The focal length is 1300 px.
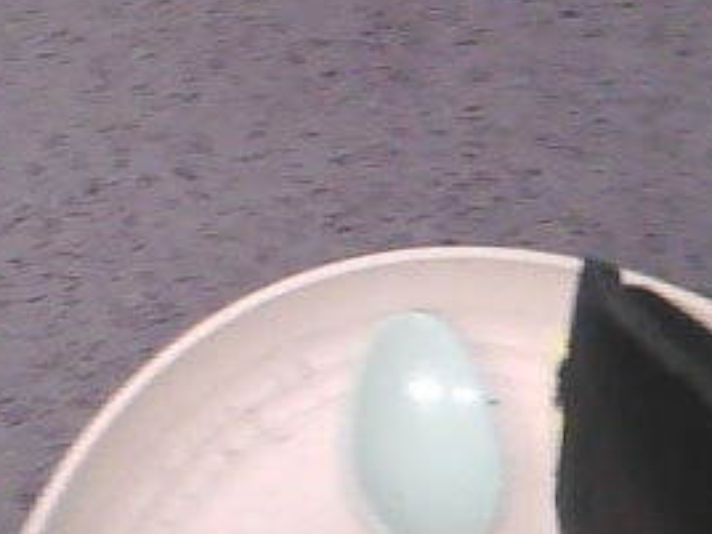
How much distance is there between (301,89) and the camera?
1.138 ft

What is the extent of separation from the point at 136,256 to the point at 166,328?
0.020 metres

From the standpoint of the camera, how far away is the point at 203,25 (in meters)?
0.355

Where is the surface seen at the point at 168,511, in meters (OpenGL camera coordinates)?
(-0.039, -0.051, -0.281)

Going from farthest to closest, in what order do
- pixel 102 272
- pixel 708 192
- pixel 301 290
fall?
1. pixel 708 192
2. pixel 102 272
3. pixel 301 290

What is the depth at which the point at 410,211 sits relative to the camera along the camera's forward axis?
331mm

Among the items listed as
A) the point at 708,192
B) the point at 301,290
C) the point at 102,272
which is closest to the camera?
the point at 301,290

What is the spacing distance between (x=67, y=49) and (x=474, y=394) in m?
0.144

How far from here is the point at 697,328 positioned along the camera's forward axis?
10.8cm

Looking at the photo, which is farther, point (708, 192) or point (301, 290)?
point (708, 192)

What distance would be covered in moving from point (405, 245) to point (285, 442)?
6.1 centimetres

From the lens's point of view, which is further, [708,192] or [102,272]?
[708,192]

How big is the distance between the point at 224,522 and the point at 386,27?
0.479ft

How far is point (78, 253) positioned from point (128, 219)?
0.051ft

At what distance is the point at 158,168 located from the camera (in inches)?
12.97

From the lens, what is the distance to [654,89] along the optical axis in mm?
356

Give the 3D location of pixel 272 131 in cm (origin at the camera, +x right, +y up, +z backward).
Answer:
(-2.2, 3.5, -33.8)

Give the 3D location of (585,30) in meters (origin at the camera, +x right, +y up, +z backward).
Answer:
(0.064, 0.066, -0.365)

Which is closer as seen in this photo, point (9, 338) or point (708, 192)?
point (9, 338)

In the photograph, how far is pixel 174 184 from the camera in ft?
1.075

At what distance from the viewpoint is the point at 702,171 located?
342mm

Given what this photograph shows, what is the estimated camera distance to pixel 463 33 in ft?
1.185

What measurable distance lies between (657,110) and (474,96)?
0.048 meters
